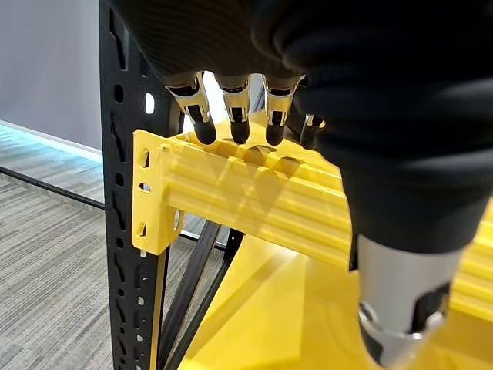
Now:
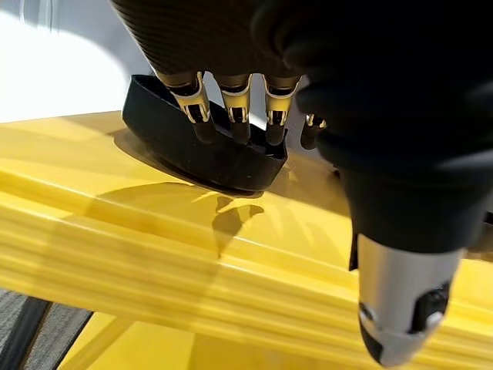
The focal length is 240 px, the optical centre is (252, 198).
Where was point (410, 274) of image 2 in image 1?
on the gripper
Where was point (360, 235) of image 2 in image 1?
on the gripper
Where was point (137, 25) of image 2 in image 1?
on the gripper
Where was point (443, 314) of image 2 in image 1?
on the gripper
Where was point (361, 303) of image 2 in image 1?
on the gripper
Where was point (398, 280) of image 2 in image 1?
on the gripper
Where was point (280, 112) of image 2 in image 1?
on the gripper
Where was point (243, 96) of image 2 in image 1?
on the gripper
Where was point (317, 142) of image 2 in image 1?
on the gripper
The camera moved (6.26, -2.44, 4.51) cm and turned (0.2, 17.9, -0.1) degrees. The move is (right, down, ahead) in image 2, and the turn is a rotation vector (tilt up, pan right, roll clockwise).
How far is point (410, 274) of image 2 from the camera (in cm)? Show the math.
Match in image 1: it moves with the camera, so can't triangulate
Depth ≈ 6.0 cm
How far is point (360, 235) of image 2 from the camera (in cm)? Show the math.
Match in image 1: it moves with the camera, so can't triangulate
Depth ≈ 6.7 cm
